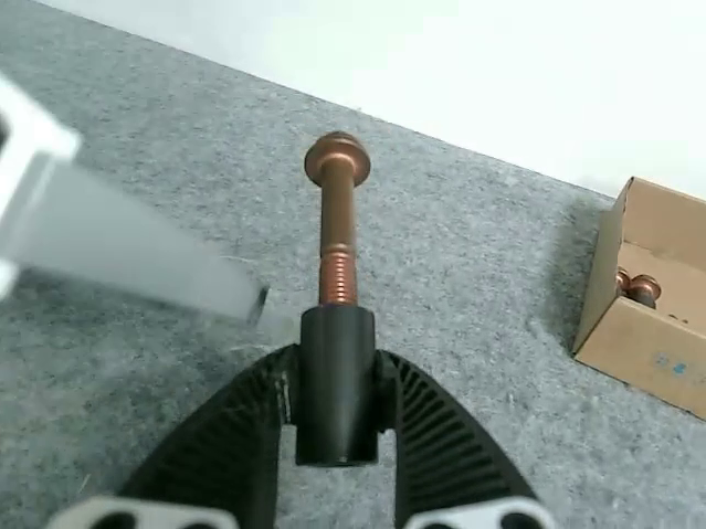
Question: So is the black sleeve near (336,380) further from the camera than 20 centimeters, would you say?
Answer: no

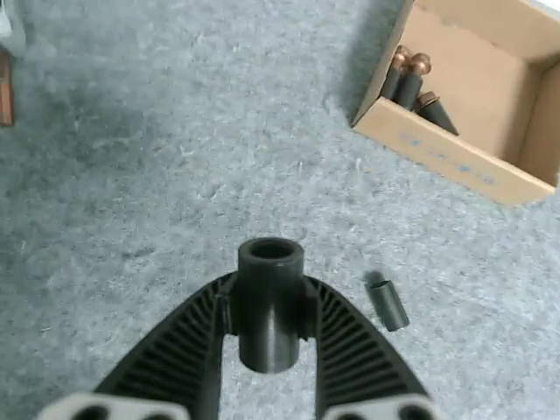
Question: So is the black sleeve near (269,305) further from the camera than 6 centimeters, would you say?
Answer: yes

